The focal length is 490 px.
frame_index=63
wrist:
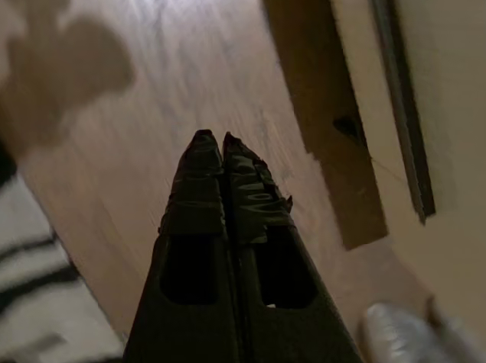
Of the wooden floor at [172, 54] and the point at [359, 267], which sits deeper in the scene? point at [359, 267]
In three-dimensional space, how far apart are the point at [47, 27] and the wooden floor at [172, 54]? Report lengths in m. 0.164
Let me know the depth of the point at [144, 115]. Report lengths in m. 0.672
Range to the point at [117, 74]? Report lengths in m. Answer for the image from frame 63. 0.642
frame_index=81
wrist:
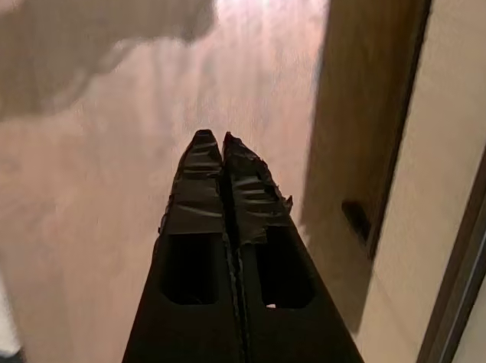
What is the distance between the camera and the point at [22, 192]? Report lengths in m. 0.572
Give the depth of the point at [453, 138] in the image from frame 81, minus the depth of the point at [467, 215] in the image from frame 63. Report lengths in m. -0.068
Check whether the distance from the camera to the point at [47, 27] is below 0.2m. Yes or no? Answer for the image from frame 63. No.
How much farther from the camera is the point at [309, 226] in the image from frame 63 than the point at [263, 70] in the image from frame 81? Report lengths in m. 0.260
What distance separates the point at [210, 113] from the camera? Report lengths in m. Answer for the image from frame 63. 0.690
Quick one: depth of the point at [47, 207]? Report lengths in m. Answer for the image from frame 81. 0.585
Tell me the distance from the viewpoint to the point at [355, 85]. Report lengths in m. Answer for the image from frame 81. 0.551
